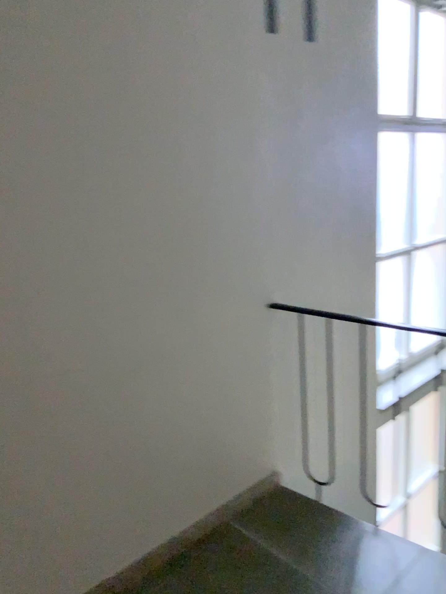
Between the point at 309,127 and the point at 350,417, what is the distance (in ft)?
5.46

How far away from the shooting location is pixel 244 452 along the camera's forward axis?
7.51ft

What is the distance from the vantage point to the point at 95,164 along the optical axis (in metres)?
1.60

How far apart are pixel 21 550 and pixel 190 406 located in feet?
2.52

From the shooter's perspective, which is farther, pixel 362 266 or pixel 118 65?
pixel 362 266

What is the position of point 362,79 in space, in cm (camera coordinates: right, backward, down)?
(73, -255, -110)

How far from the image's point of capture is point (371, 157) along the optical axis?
270cm

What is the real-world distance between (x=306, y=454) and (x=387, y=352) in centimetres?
139

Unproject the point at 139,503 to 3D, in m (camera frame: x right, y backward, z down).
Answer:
(-0.32, -1.90, 0.83)

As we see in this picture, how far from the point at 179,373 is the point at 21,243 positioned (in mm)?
806

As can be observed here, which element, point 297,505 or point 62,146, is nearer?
point 62,146

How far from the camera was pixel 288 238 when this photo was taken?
231 centimetres

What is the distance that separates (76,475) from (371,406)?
1941 mm

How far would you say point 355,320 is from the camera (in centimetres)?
279

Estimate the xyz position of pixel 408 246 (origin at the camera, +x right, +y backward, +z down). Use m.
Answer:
(1.35, -3.55, -0.32)

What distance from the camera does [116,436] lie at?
1792 mm

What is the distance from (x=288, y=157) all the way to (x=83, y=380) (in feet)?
4.35

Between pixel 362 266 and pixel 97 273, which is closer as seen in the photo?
pixel 97 273

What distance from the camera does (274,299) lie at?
230 cm

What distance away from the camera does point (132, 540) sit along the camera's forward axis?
190 cm

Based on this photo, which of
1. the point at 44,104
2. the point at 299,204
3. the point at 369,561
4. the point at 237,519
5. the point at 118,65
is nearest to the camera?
the point at 44,104

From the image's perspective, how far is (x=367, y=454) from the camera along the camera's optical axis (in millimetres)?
3021

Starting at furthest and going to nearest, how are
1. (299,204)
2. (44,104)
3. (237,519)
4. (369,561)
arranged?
1. (299,204)
2. (237,519)
3. (369,561)
4. (44,104)
